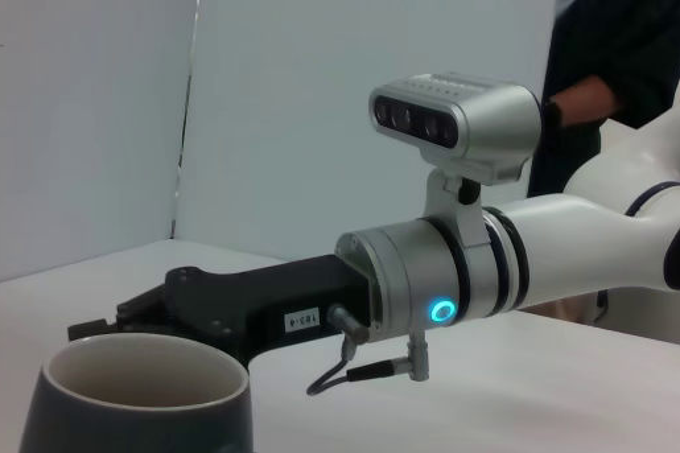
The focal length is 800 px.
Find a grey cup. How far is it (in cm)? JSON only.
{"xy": [137, 423], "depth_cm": 26.7}
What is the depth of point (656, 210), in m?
0.48
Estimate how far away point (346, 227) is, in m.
0.92
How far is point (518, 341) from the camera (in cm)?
72.4
